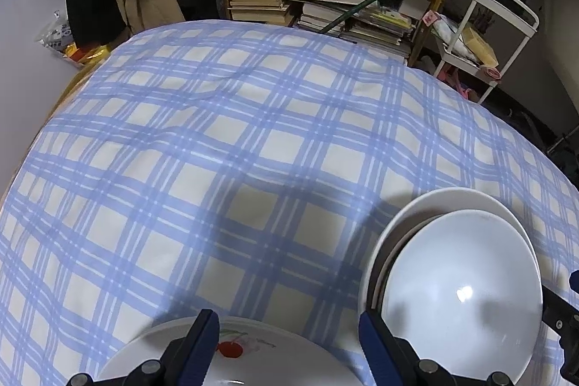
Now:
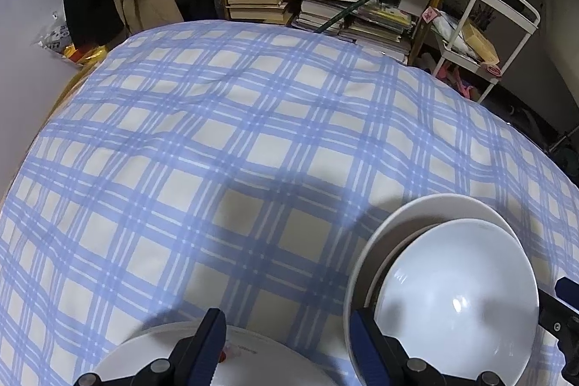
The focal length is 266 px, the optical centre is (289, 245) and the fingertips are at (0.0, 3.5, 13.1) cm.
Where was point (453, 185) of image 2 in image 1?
[460, 183]
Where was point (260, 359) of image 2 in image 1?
[278, 353]
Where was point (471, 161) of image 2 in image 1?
[476, 160]
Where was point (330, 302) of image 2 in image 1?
[344, 297]
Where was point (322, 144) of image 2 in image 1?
[334, 141]
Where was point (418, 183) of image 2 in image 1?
[426, 180]
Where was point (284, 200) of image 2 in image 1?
[299, 195]
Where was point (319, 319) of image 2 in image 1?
[335, 313]
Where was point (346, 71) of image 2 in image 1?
[354, 72]
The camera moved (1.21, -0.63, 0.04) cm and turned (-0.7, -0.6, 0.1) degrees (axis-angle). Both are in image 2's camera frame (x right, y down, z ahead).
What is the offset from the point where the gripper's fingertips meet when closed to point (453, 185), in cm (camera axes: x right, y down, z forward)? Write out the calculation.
Match in image 1: (460, 183)
Lens distortion: too large to triangulate
Depth by eye ≈ 20.5 cm
Right of the camera ≈ 15.1 cm
Down from the camera ≈ -5.5 cm
Offset = (right, down, depth) − fingertips = (15.1, -5.5, 20.5) − (0.0, 3.5, 13.1) = (15.1, -9.0, 7.4) cm
Between the fingers? no
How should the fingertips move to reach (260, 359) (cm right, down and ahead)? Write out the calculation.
Match in image 1: (278, 353)
Lens distortion: too large to triangulate
Depth by eye ≈ 14.0 cm
Right of the camera ≈ -1.7 cm
Down from the camera ≈ 6.4 cm
Offset = (right, down, depth) − fingertips = (-1.7, 6.4, 14.0) − (0.0, 3.5, 13.1) = (-1.7, 2.9, 0.9) cm
Between the fingers? no
